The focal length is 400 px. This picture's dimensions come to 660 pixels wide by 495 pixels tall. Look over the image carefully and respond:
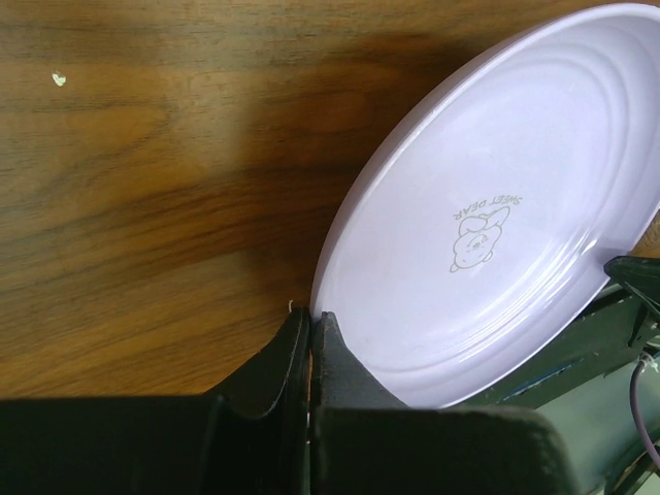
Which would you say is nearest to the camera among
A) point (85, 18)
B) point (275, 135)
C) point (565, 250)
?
point (85, 18)

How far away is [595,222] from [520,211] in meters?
0.058

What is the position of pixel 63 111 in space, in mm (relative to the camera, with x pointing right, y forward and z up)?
(-87, 126, 44)

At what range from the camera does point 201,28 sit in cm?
13.2

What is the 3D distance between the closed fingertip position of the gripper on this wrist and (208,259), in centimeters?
5.7

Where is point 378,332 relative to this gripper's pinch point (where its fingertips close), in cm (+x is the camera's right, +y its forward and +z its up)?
(2.8, 4.0, -1.4)

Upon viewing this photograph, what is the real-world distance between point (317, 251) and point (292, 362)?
0.107 m

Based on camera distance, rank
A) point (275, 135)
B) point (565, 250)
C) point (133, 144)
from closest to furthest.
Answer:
point (133, 144), point (275, 135), point (565, 250)

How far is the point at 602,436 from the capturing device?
606 mm

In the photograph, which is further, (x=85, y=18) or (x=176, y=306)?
(x=176, y=306)

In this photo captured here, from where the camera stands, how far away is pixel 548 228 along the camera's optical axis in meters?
0.212

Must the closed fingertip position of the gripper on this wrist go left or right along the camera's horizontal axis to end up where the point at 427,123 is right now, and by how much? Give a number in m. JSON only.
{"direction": "right", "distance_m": 0.034}

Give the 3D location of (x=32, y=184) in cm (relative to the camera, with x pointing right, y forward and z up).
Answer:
(-10.1, 13.1, 2.2)

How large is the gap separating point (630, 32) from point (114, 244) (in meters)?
0.195

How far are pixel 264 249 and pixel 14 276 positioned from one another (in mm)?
93

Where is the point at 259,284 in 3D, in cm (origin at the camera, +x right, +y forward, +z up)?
(-3.7, 19.2, -1.6)

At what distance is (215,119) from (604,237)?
8.36 inches

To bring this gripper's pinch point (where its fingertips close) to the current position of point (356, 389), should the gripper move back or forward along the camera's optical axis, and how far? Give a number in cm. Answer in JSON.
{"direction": "back", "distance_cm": 7.0}

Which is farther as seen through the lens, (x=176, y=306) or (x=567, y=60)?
(x=176, y=306)

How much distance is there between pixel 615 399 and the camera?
540mm

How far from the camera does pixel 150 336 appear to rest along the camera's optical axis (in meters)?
0.179

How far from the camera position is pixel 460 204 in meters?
0.169

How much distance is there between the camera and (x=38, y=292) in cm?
14.8

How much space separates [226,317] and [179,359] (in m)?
0.030

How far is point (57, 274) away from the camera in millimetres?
148

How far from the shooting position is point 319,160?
0.174m

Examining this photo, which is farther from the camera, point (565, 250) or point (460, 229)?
point (565, 250)
